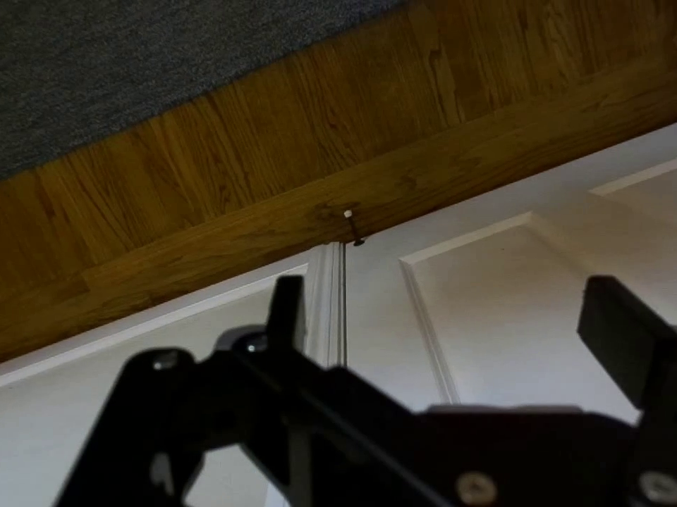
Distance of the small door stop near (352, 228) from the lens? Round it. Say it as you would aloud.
one hundred fourteen centimetres

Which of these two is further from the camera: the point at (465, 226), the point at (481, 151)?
the point at (481, 151)

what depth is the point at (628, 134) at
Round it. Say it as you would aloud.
one hundred eleven centimetres

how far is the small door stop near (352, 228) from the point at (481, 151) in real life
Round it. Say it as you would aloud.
thirty-three centimetres

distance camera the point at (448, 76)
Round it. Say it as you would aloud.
one hundred seven centimetres

